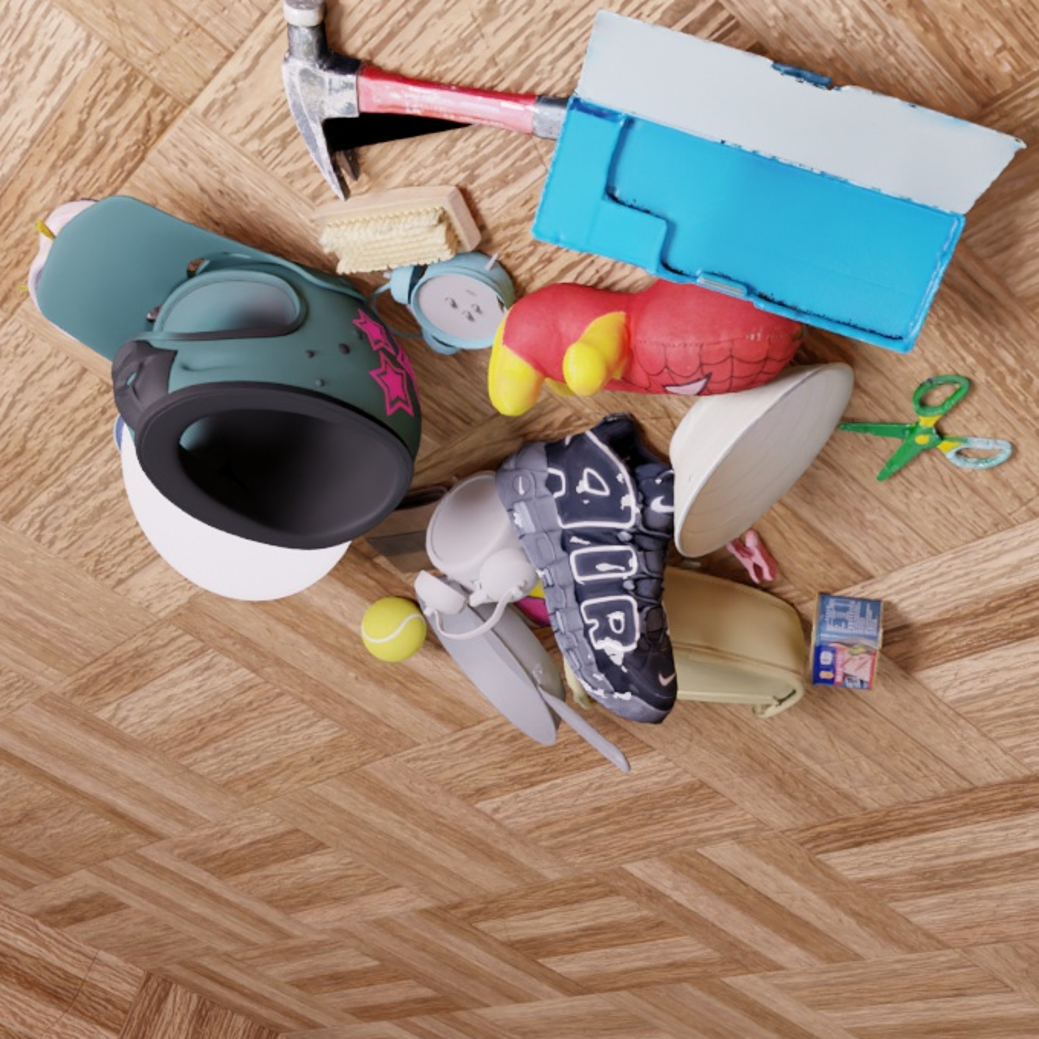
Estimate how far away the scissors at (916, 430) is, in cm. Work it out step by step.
Edges: (838, 428), (1014, 450)
Real size across the view ≈ 13.1 cm
Size in pixels = √((1014 - 838)² + (450 - 428)²) = 177 px
Focal length ≈ 1400 px
Distance = focal length · real size / size in pixels = 1400 · 13.1 / 177 = 103.6 cm
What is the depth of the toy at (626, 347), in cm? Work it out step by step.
Edges: (489, 359), (801, 325)
Real size across the view ≈ 21.3 cm
Size in pixels = √((801 - 489)² + (359 - 325)²) = 314 px
Distance = focal length · real size / size in pixels = 1400 · 21.3 / 314 = 95.0 cm
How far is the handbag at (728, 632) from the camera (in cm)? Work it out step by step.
Edges: (666, 571), (802, 696)
Real size across the view ≈ 16.6 cm
Size in pixels = √((802 - 666)² + (696 - 571)²) = 185 px
Distance = focal length · real size / size in pixels = 1400 · 16.6 / 185 = 125.6 cm
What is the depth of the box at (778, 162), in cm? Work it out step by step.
Edges: (563, 121), (956, 243)
Real size across the view ≈ 24.0 cm
Size in pixels = √((956 - 563)² + (243 - 121)²) = 412 px
Distance = focal length · real size / size in pixels = 1400 · 24.0 / 412 = 81.6 cm
